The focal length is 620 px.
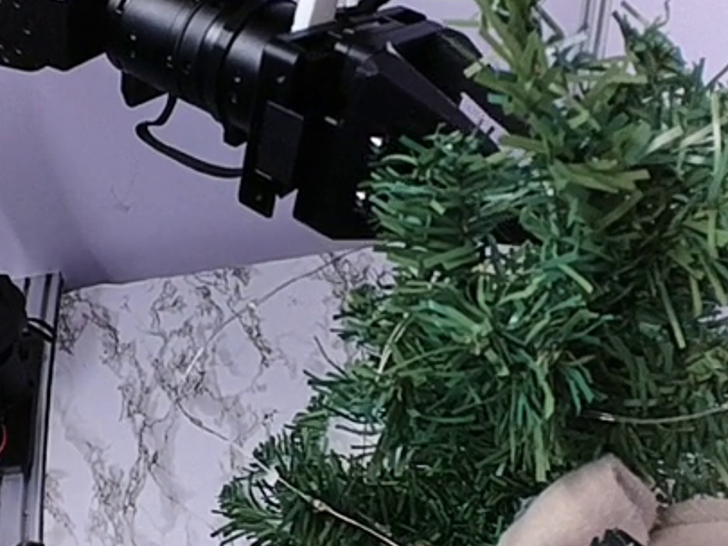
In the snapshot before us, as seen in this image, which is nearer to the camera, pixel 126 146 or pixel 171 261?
pixel 126 146

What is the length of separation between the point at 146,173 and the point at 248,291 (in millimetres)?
189

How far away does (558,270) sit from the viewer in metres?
0.121

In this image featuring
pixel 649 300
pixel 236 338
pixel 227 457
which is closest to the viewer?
pixel 649 300

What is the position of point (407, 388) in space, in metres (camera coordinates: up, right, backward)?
(-0.027, 0.010, -0.145)

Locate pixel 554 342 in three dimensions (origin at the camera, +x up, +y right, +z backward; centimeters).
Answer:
(-1.3, 3.7, -11.7)

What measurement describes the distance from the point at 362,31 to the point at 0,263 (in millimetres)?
688

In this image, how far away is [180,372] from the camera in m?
0.614

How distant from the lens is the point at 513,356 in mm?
122

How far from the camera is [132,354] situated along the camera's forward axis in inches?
24.74

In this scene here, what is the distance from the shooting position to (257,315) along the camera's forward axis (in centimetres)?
69.2

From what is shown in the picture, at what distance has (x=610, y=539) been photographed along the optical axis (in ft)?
0.301

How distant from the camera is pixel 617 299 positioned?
0.126 m

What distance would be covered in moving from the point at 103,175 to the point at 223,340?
0.817 feet

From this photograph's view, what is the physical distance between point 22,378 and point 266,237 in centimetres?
36.7

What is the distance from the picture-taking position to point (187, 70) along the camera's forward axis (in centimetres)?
22.6

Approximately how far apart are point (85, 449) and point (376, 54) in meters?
0.486

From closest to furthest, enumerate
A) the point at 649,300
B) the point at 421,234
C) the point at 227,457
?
the point at 649,300
the point at 421,234
the point at 227,457

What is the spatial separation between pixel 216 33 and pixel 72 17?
7.2cm

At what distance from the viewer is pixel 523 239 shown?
5.90 inches

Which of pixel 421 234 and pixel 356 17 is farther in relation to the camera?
pixel 356 17

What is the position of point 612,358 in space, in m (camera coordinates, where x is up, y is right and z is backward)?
(-0.020, 0.057, -0.135)

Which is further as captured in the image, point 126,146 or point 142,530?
point 126,146
